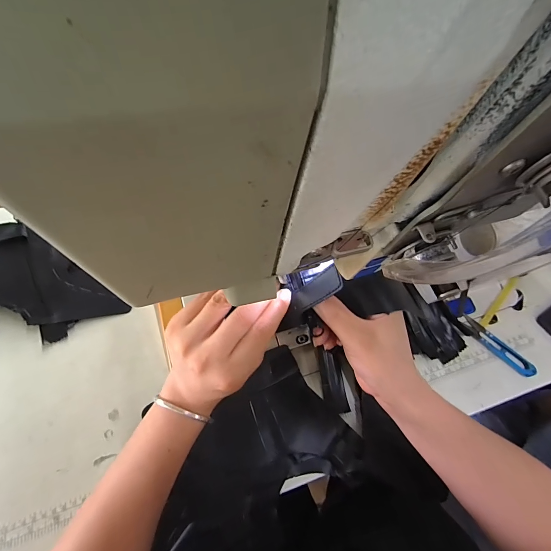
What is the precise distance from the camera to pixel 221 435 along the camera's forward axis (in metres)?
0.364

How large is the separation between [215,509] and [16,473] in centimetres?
22.9

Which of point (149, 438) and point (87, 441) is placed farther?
point (87, 441)

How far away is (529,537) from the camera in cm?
26.8

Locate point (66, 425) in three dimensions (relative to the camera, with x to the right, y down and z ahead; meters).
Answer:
(-0.257, 0.184, 0.372)

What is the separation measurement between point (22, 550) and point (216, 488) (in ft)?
0.655

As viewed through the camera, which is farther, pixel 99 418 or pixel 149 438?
pixel 99 418

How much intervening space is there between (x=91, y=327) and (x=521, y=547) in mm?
535

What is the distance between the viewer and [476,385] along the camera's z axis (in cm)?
42.1

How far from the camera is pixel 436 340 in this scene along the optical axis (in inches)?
17.19

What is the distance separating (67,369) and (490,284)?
0.658 meters

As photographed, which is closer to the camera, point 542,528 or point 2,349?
point 542,528

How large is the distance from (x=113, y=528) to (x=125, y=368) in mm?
199

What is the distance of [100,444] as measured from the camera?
36.2 cm

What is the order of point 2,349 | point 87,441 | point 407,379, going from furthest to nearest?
point 2,349
point 87,441
point 407,379

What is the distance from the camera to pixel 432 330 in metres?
0.438

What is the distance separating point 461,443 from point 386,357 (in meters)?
0.121

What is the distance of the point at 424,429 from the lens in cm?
26.0

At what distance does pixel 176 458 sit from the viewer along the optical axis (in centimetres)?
26.6

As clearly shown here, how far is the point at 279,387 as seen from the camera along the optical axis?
1.279 feet

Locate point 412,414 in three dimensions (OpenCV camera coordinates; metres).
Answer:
(0.114, 0.115, 0.252)

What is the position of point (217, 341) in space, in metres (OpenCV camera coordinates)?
(-0.043, 0.049, 0.225)

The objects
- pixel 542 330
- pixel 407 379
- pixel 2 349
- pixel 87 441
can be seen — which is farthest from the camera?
pixel 542 330
